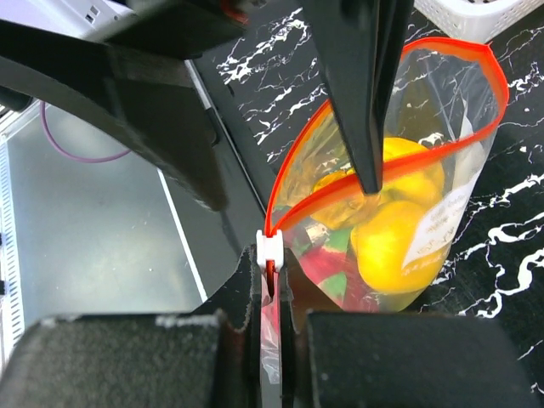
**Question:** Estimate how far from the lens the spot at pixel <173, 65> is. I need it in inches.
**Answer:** 6.2 inches

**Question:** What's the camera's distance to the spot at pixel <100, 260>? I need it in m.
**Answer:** 0.539 metres

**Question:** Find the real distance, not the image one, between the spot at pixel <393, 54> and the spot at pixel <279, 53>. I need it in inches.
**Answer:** 17.4 inches

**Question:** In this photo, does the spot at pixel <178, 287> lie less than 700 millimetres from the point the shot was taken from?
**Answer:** Yes

